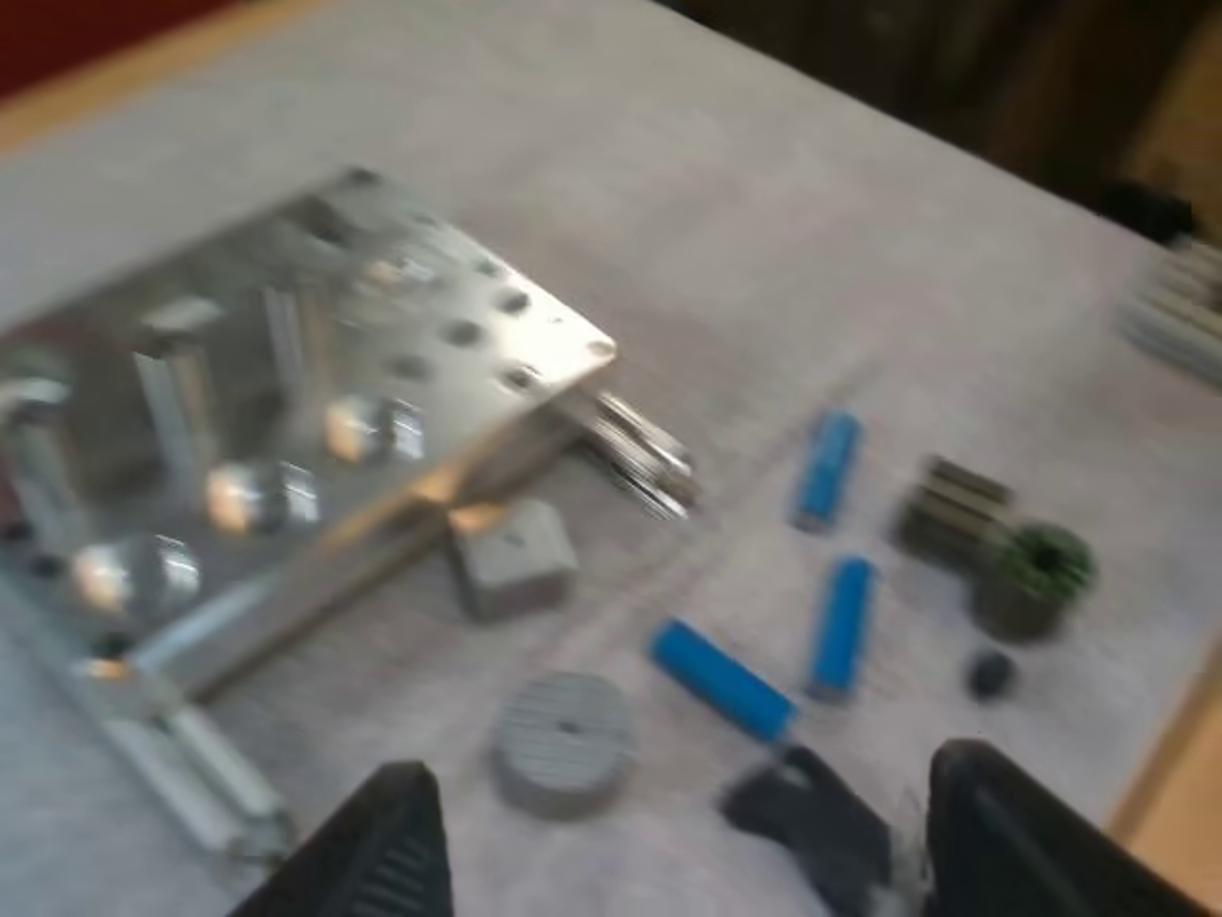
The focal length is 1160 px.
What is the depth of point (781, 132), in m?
0.726
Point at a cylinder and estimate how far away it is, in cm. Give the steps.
Position in the image: (722, 679)
Edges: (656, 634), (786, 729)
Apparent size = √((786 − 656)² + (729 − 634)²) = 161 px
Physical size ≈ 6.3 cm
Depth = focal length × physical size ÷ apparent size = 1160 × 6.3 ÷ 161 = 45.4 cm
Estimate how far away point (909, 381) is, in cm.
58.9
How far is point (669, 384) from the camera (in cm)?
57.7
